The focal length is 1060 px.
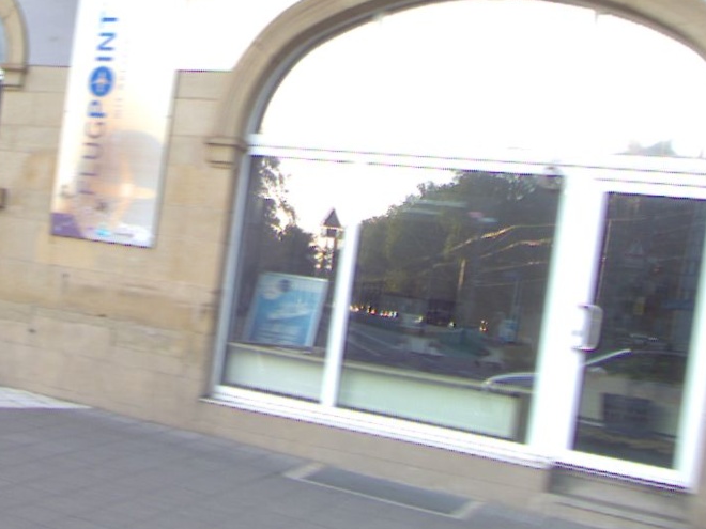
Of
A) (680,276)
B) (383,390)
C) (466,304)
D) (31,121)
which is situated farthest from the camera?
(466,304)

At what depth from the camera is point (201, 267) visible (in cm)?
890

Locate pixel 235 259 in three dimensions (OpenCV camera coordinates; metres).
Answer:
(-1.00, -0.05, 9.04)

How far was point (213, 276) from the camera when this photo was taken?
8.87m

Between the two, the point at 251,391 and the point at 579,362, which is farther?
the point at 251,391

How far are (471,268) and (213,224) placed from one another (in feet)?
18.6

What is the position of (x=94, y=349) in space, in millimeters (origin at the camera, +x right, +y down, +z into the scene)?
(-2288, 737, 9205)

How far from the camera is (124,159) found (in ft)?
30.2

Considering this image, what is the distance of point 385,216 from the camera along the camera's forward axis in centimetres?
1431

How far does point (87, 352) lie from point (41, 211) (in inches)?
54.1

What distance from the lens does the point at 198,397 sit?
8.85 metres

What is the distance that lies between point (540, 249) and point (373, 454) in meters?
5.57

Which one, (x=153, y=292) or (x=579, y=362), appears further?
(x=153, y=292)

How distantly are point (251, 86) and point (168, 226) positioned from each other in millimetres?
1342

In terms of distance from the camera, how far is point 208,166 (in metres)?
8.98

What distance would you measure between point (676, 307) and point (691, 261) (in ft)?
1.05

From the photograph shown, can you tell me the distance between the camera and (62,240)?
9371mm

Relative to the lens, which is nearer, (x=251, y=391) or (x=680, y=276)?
(x=680, y=276)

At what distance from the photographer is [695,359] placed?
794 cm

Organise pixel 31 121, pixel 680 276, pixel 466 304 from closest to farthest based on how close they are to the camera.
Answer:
pixel 680 276 < pixel 31 121 < pixel 466 304

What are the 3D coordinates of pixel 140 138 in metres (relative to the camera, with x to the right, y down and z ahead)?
(-1.86, -1.08, 9.16)

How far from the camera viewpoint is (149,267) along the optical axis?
908cm

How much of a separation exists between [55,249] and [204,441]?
2.33 m
